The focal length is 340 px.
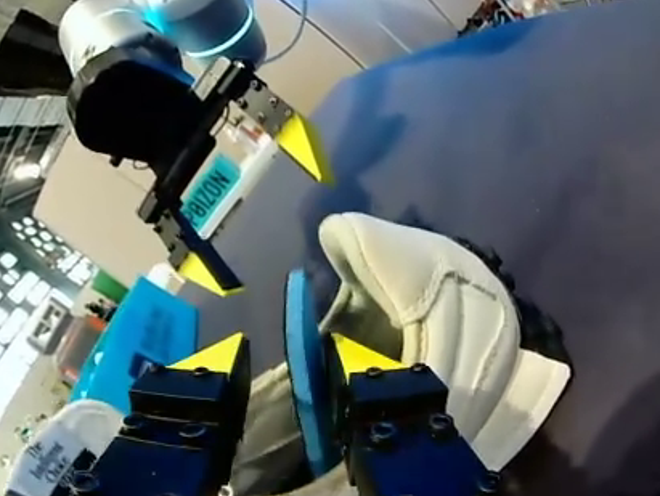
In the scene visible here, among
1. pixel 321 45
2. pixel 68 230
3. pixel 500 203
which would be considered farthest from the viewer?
pixel 68 230

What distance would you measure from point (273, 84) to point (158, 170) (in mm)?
1897

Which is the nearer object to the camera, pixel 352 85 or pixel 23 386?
pixel 352 85

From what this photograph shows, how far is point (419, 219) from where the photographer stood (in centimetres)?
28.2

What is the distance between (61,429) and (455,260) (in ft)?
0.556

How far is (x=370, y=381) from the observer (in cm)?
8.5

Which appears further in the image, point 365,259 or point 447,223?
point 447,223

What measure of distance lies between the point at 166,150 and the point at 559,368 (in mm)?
270

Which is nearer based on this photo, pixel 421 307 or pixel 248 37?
pixel 421 307

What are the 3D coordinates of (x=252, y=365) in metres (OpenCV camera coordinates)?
(-0.082, 0.132, 0.357)

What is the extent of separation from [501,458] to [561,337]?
6.4 centimetres

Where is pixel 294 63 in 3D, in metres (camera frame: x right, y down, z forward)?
(-0.193, -1.107, 1.822)

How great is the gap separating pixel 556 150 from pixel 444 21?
2.453 meters

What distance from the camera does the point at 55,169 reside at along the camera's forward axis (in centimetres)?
185.0

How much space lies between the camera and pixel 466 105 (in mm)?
310

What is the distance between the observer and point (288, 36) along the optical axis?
5.618ft

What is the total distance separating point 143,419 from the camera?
0.069 m

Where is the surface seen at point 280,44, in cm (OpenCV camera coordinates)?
(-27.0, -119.4, 172.3)

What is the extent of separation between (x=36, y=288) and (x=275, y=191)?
299.97 inches

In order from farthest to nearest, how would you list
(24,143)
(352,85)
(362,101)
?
(24,143)
(352,85)
(362,101)

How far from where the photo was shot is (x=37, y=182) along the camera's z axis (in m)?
5.415

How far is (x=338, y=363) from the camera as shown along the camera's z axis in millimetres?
99

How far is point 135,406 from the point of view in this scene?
0.071 meters
